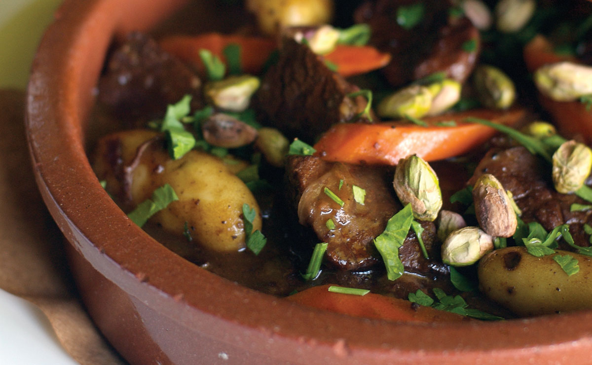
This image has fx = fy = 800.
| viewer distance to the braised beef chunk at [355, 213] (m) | 0.20 |
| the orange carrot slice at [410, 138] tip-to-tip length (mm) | 58 |
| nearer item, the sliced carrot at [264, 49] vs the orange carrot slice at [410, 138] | orange carrot slice |
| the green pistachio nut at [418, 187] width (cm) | 1 |
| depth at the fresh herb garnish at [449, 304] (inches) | 8 |
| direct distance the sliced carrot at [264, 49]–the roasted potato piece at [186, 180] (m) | 0.07 |
